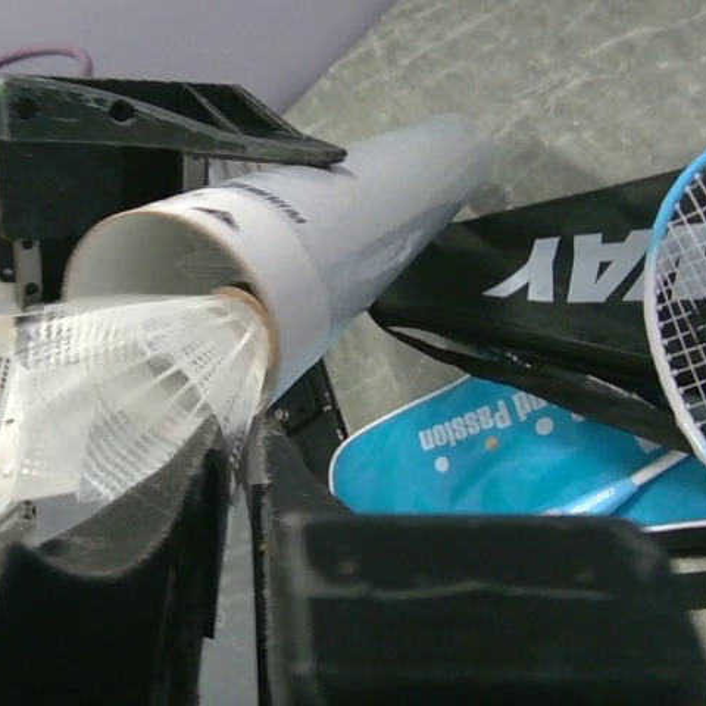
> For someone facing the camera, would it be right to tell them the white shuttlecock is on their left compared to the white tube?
no
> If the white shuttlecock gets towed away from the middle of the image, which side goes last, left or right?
right
